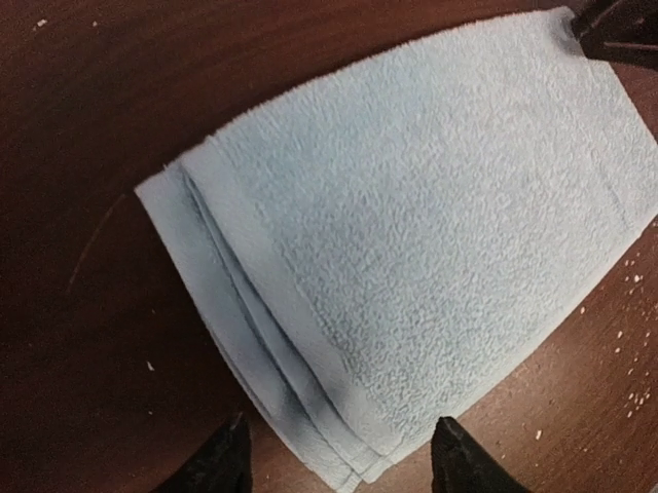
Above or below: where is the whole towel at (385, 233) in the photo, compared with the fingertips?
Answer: In the photo, the whole towel at (385, 233) is above the fingertips.
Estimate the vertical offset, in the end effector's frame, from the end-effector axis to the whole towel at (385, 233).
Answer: Move 0.040 meters up.
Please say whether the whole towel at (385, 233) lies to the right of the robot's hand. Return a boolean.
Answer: true
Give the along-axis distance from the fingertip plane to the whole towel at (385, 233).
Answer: That'd be 0.063 meters.
